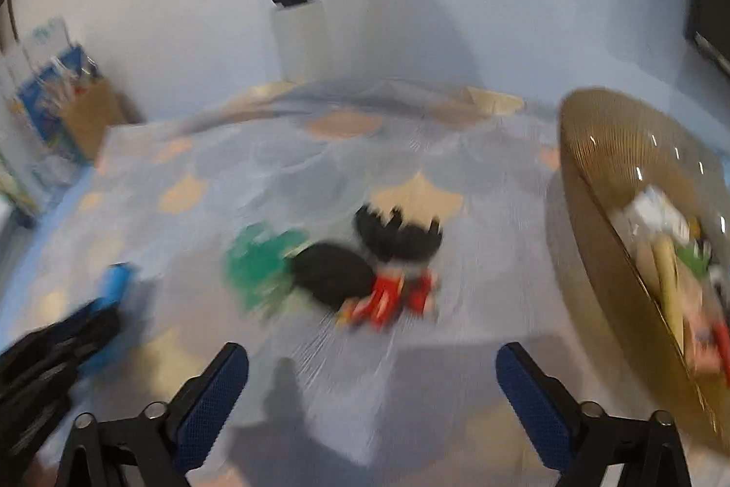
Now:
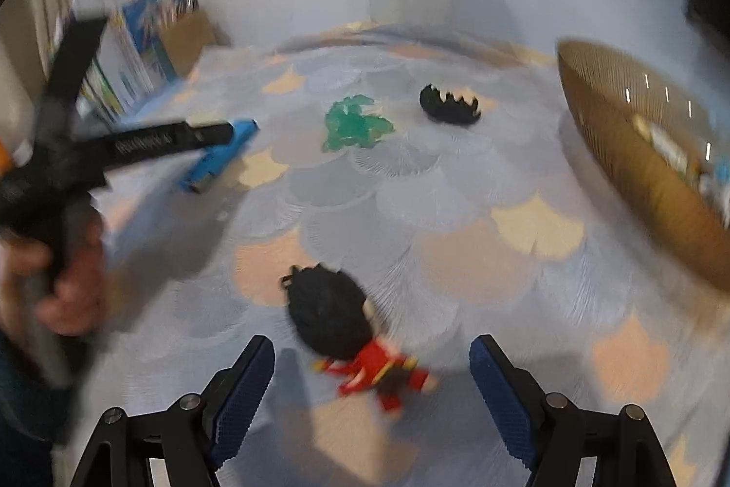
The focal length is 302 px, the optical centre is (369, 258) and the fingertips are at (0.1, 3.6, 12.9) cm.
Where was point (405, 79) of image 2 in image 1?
[333, 179]
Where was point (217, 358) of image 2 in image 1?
out of view
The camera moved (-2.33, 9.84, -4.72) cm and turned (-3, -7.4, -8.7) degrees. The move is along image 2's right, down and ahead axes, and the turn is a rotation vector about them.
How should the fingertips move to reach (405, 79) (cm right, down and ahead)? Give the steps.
Match in image 1: (333, 179)
Lens distortion: too large to triangulate
Depth by eye ≈ 23.0 cm
Right of the camera ≈ 3.1 cm
Down from the camera ≈ -15.8 cm
Offset = (right, down, depth) - fingertips = (3.1, -15.8, 23.0) - (0.1, 3.6, 12.9) = (3.0, -19.4, 10.1) cm
Between the fingers? no
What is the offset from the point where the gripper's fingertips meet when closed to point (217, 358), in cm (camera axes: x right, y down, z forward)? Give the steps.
Match in image 1: out of view, so can't triangulate
Depth by eye ≈ 12.5 cm
Right of the camera ≈ -7.3 cm
Down from the camera ≈ 4.8 cm
Offset = (right, down, depth) - fingertips = (-7.3, 4.8, 12.5) - (0.1, 3.6, 12.9) = (-7.4, 1.2, -0.4) cm
Between the fingers? no
